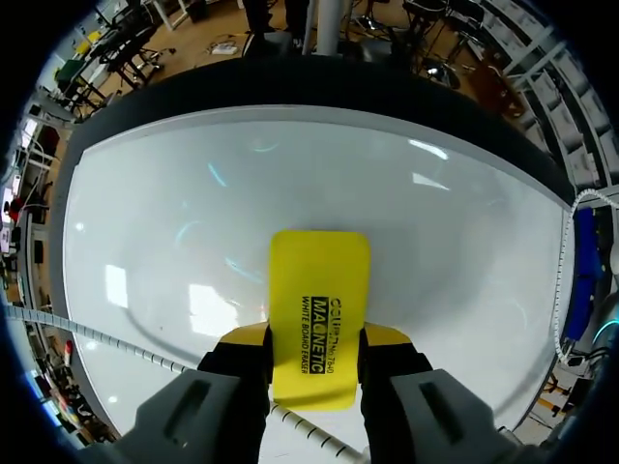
shallower of point (159, 298) and point (265, 339): Point (265, 339)
point (194, 346) distance to camera: 115 mm
camera range to point (267, 172): 125 mm
depth reading for point (451, 292): 121 mm
point (463, 178) distance from lens: 128 mm
point (149, 189) distance from lens: 122 mm
straight-line distance point (194, 346) to point (267, 172): 135 mm
